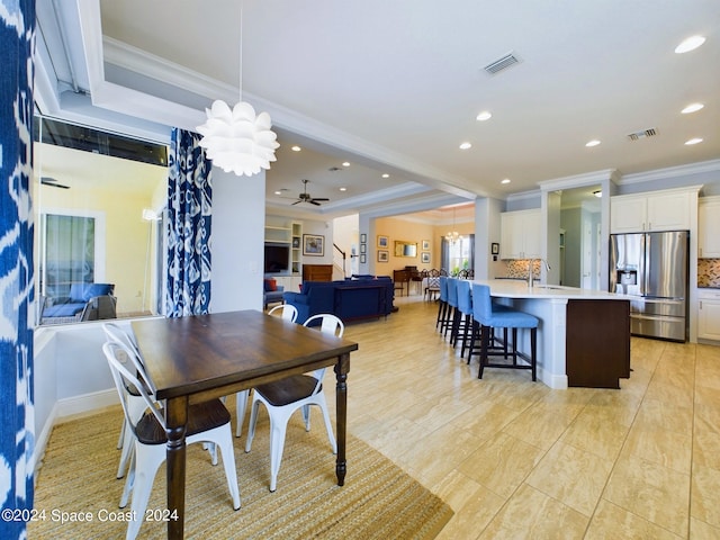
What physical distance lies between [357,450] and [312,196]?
680 centimetres

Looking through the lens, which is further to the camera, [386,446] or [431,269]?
[431,269]

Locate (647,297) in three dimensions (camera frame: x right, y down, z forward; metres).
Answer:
(4.62, 0.44, 4.85)

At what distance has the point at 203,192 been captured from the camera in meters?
2.78

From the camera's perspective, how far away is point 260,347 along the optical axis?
1.62 m

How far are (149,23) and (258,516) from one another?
3.17 metres

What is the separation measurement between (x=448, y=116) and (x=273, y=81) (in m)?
1.88

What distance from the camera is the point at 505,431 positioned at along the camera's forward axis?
7.34 feet

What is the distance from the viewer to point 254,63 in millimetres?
2523

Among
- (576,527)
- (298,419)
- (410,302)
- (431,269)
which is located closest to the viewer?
(576,527)

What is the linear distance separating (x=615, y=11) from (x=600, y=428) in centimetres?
290

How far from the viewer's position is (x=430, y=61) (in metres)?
2.47

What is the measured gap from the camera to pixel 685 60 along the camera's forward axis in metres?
2.41

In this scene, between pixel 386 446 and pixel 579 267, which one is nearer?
pixel 386 446

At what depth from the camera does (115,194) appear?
10.0 ft

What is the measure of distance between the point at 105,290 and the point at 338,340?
254 centimetres

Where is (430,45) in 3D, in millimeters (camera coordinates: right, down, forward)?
(534, -1706, 2295)

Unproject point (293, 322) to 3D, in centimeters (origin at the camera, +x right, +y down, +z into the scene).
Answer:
(-53, 41, 237)

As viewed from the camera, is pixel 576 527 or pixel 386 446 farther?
pixel 386 446

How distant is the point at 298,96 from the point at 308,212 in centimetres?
648

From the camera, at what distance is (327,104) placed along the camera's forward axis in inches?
124

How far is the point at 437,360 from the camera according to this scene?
150 inches

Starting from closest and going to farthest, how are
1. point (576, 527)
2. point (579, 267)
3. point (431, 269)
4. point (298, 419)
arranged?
1. point (576, 527)
2. point (298, 419)
3. point (579, 267)
4. point (431, 269)
